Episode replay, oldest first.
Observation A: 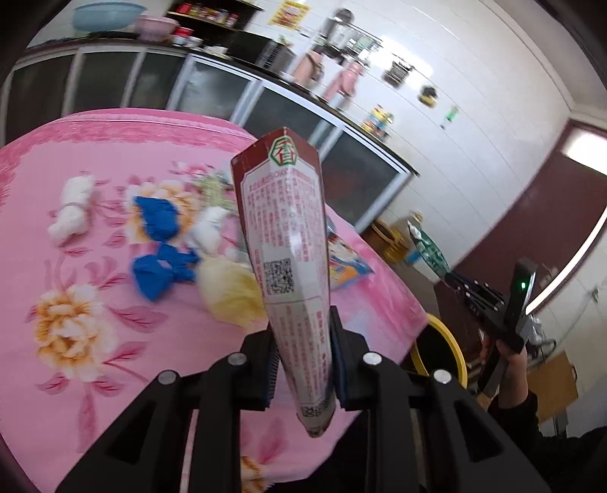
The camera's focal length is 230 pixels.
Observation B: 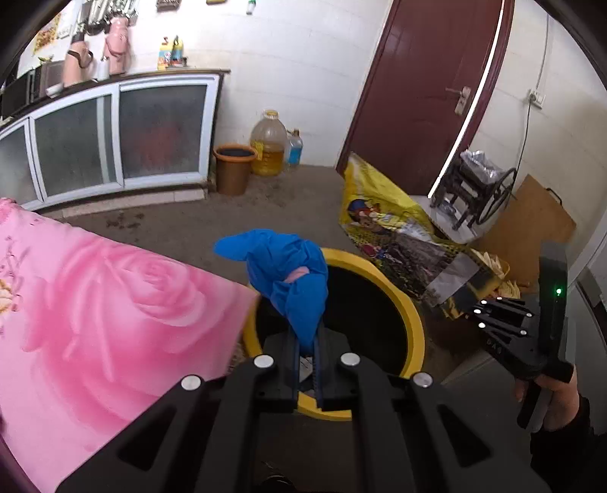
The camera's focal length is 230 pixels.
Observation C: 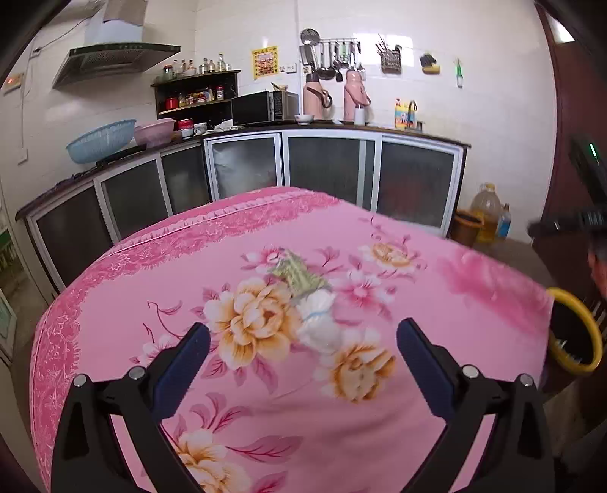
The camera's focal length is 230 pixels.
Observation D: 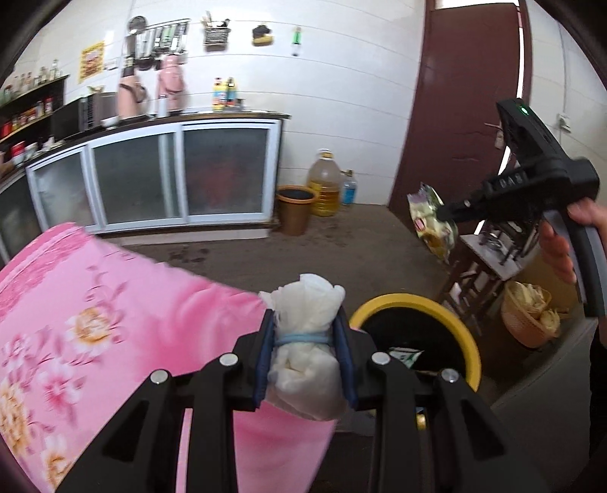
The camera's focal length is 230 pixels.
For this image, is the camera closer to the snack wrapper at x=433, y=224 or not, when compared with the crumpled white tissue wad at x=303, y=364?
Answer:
No
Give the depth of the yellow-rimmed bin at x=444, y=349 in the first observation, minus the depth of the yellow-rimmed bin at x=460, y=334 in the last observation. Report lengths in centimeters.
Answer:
22.3 cm
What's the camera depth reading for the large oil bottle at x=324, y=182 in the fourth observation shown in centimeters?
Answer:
Approx. 165.0 cm
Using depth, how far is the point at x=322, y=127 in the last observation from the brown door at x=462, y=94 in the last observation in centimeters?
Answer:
Approx. 110.6 cm
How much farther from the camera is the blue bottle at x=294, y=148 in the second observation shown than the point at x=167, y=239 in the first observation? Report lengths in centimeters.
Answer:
144.0 cm
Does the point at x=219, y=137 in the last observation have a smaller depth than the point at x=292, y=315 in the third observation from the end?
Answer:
No
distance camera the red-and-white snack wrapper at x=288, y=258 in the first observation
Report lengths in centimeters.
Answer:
Approx. 7.1 cm
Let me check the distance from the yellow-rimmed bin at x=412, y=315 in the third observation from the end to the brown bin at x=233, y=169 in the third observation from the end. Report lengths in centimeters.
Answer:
Approx. 119.6 cm
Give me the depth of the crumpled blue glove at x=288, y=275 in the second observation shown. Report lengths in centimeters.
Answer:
Approx. 12.5 cm
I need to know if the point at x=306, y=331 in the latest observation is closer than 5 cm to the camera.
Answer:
No
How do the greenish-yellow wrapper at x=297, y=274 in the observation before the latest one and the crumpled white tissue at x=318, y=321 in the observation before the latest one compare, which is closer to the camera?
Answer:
The crumpled white tissue
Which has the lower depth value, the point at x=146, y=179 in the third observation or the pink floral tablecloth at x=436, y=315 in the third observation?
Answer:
The pink floral tablecloth at x=436, y=315 in the third observation
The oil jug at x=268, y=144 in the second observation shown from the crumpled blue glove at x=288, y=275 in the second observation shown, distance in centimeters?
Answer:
Approx. 159.3 cm
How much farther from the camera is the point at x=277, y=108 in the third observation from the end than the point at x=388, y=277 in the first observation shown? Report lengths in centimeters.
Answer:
101.4 cm
